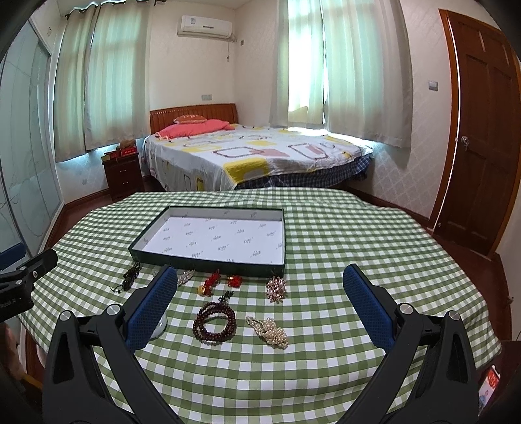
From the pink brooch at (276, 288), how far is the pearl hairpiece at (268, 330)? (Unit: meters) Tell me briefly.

Estimated: 0.084 metres.

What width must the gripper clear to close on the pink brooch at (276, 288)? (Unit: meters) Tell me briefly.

roughly 0.035 metres

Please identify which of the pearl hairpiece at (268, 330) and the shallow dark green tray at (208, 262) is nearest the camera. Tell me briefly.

Closer: the pearl hairpiece

